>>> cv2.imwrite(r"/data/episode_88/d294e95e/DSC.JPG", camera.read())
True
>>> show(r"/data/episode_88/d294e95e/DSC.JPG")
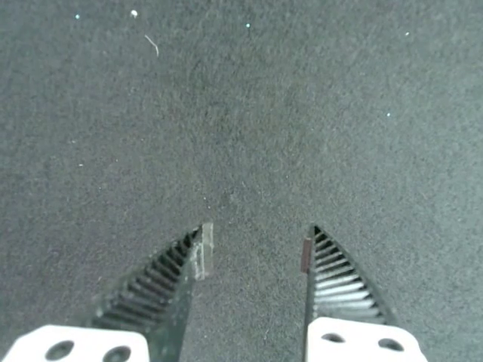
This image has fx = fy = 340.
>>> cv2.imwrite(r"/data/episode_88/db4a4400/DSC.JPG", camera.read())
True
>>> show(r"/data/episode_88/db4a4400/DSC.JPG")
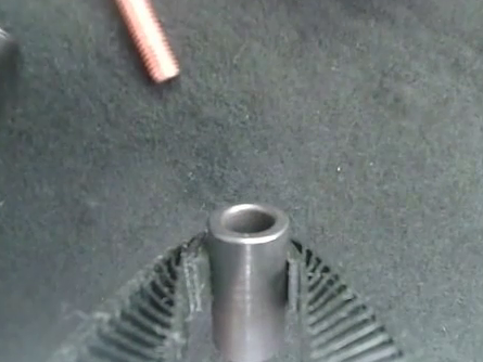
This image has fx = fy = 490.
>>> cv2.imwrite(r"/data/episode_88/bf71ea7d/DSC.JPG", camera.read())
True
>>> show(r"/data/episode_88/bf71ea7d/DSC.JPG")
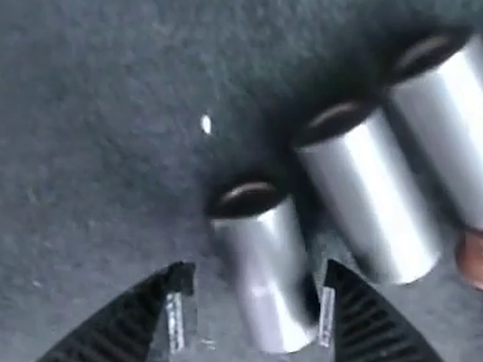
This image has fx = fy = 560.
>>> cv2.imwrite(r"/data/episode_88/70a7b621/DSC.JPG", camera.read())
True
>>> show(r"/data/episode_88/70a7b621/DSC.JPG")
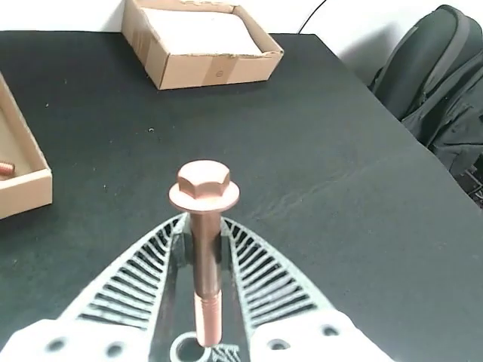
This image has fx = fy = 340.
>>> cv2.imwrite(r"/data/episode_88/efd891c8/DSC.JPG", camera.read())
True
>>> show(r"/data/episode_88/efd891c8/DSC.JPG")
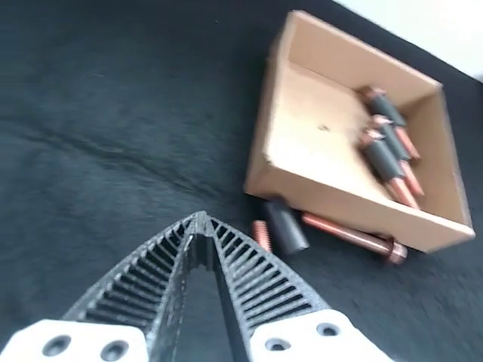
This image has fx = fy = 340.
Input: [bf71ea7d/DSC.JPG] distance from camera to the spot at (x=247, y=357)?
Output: 6.1 inches
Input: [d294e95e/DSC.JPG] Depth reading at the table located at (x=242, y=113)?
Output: 8.1 inches
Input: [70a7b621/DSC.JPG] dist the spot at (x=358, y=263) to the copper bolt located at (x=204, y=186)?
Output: 14.3 inches
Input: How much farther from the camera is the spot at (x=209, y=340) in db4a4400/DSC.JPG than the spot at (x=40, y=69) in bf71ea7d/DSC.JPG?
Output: 2.1 inches
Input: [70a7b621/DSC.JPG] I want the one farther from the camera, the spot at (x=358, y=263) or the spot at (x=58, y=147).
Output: the spot at (x=358, y=263)
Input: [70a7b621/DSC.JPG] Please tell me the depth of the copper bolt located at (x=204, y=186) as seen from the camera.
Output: 4.4 inches
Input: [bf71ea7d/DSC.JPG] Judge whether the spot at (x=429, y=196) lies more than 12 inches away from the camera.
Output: no
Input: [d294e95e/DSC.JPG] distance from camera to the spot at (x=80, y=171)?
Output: 8.3 inches
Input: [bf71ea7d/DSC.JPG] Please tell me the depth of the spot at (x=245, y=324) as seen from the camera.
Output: 5.3 inches
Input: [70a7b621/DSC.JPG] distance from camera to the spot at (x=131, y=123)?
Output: 16.1 inches
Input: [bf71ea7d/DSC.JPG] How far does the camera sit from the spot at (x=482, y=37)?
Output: 4.5 inches
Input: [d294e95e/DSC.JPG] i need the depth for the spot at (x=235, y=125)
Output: 8.1 inches
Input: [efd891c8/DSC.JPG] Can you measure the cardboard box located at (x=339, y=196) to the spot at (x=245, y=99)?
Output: 4.3 inches
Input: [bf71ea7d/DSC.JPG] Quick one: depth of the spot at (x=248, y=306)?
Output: 5.1 inches
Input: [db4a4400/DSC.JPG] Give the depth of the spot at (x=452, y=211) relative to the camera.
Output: 6.8 inches
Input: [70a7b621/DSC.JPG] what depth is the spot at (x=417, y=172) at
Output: 24.4 inches
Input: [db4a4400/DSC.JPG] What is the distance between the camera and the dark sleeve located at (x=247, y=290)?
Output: 4.5 inches
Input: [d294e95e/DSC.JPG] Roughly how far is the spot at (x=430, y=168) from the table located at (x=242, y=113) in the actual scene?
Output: 4.4 inches
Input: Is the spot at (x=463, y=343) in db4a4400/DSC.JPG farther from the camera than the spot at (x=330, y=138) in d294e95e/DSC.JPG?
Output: no
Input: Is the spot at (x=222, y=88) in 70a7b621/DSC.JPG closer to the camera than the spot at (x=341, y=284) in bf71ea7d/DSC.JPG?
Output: no
